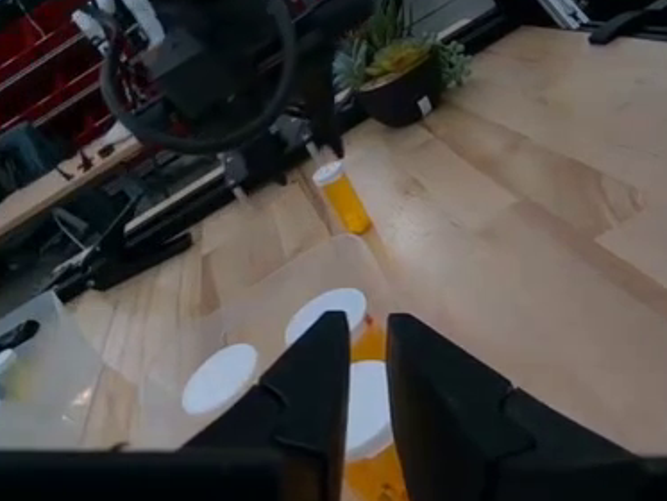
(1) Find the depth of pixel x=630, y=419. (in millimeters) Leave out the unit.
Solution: 246
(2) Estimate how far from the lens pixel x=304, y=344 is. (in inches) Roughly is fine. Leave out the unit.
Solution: 4
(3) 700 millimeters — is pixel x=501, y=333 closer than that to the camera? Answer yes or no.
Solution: yes
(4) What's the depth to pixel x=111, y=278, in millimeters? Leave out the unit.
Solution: 699
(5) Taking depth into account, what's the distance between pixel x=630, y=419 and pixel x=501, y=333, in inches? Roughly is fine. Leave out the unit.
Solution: 3
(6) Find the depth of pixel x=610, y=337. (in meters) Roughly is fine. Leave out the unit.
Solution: 0.28
